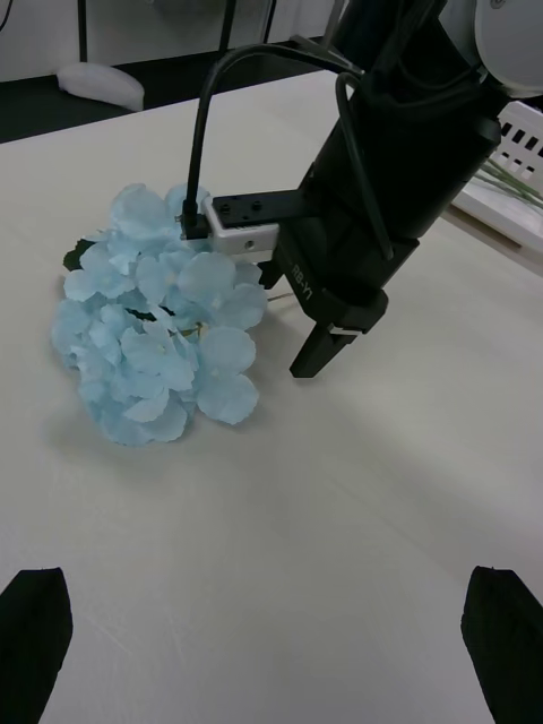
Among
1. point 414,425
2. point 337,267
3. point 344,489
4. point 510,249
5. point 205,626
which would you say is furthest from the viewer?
point 510,249

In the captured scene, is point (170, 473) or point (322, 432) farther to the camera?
point (322, 432)

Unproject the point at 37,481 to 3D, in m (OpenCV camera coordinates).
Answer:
(-0.139, 0.072, 0.265)

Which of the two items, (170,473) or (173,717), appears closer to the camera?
(173,717)

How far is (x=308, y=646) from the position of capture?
25.1cm

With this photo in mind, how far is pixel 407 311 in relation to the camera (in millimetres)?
474

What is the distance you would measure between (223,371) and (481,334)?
1.086ft

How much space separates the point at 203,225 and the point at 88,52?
7.870 feet

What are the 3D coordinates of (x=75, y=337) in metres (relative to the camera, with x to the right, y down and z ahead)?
(-0.137, -0.017, 0.312)

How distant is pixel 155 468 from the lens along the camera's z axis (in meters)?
0.29

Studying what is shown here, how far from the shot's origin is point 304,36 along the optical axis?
3443mm

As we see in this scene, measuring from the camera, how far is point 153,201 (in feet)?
0.93

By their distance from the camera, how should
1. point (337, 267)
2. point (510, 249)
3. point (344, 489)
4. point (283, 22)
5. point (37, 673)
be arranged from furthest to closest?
point (283, 22) → point (510, 249) → point (344, 489) → point (337, 267) → point (37, 673)

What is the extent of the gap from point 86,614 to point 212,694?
0.252 feet

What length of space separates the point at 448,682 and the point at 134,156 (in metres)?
0.56

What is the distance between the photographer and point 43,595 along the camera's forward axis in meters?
0.09

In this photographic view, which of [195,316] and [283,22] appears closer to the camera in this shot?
[195,316]

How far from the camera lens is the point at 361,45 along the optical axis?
234 millimetres

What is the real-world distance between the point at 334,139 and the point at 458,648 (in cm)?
32.2

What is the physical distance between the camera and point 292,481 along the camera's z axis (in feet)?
1.02

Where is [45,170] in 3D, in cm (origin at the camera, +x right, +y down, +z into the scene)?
(-22.9, -19.7, 45.1)

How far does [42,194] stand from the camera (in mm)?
426

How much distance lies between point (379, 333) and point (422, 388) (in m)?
0.07
